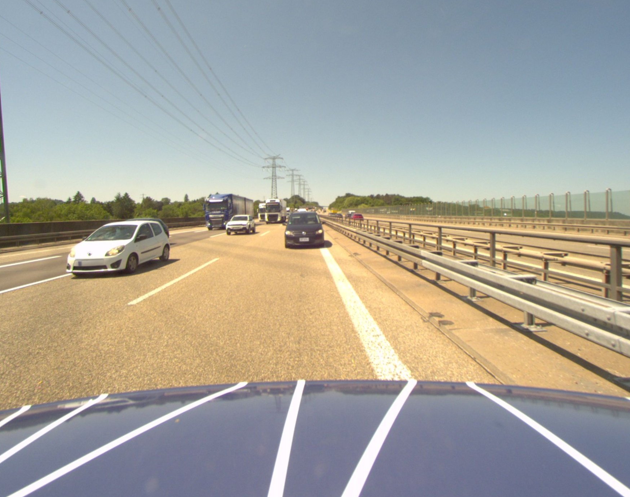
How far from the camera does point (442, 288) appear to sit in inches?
249

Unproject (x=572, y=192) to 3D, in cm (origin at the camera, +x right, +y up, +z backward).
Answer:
(2322, 513, -3049)

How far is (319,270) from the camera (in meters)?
9.56

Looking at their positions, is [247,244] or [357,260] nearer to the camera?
[357,260]

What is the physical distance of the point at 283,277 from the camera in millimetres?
8692

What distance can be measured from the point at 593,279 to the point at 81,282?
11.5 m

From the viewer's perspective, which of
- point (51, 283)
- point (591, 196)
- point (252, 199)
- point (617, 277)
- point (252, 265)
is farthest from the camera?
point (252, 199)

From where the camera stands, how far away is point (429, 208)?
6431 cm

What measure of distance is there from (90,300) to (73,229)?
67.3 ft

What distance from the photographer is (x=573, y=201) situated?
30663 mm

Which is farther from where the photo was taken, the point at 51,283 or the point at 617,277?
the point at 51,283

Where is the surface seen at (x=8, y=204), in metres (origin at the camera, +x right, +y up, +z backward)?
(-40.50, 5.84, -41.18)

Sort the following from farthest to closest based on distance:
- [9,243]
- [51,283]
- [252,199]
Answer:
1. [252,199]
2. [9,243]
3. [51,283]

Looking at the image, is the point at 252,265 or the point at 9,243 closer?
the point at 252,265

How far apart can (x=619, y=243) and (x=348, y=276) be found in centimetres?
2087

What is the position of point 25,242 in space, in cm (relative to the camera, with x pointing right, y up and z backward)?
(-1596, 33, -1741)

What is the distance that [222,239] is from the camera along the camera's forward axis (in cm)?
2182

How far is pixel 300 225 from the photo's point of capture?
1622 centimetres

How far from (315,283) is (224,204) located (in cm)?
2978

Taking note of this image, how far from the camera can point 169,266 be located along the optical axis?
437 inches

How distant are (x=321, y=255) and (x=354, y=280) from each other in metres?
4.78

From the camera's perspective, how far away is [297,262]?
439 inches

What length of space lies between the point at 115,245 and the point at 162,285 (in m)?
2.24
